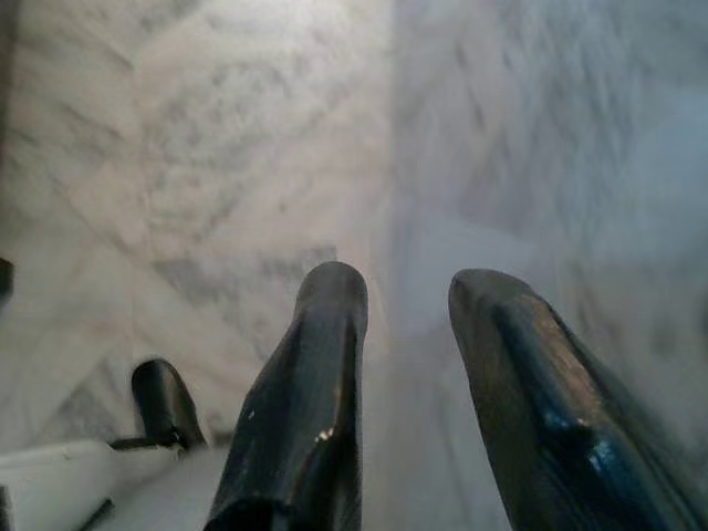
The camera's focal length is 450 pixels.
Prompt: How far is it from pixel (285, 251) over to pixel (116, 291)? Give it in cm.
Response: 26.1 centimeters.

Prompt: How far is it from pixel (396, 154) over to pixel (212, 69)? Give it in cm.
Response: 32.5 centimeters.

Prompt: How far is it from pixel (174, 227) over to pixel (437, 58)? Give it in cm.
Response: 48.7 centimeters.

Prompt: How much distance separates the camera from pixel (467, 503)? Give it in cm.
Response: 62.1 centimeters.

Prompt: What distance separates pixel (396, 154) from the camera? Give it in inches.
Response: 26.9 inches.

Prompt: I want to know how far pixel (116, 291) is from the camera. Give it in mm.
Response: 665 millimeters.

